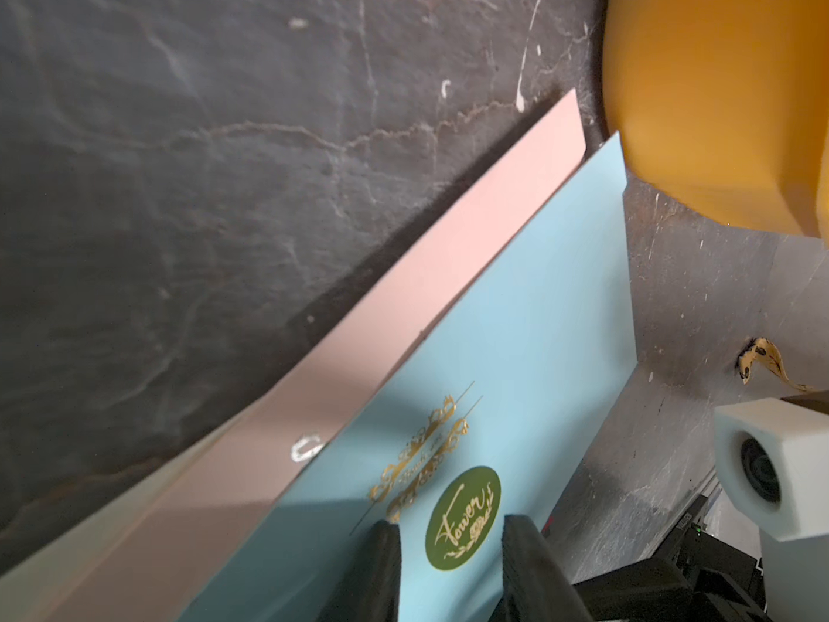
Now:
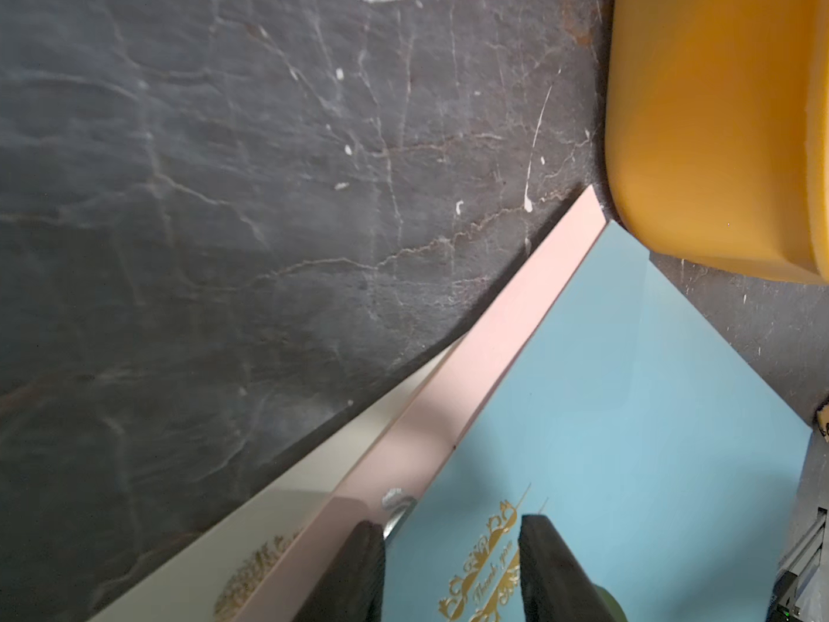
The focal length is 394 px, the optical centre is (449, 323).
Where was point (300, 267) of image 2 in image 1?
[241, 129]
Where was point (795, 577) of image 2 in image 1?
[705, 500]
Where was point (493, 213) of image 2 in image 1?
[483, 104]
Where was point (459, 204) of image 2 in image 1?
[445, 85]
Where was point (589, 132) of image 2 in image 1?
[588, 28]
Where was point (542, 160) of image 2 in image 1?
[538, 50]
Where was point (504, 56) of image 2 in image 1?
out of view
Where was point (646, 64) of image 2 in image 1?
out of view
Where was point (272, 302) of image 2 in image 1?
[202, 173]
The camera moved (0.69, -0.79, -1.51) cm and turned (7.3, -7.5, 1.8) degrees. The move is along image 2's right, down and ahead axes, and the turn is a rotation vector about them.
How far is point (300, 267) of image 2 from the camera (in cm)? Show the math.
Match in image 1: (241, 129)
Lens distortion: small, but non-square pixels can throw off triangulation
Depth ≈ 8.3 cm
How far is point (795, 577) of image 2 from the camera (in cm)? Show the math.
Match in image 1: (705, 500)
Lens distortion: small, but non-square pixels can throw off triangulation
Depth ≈ 42.1 cm
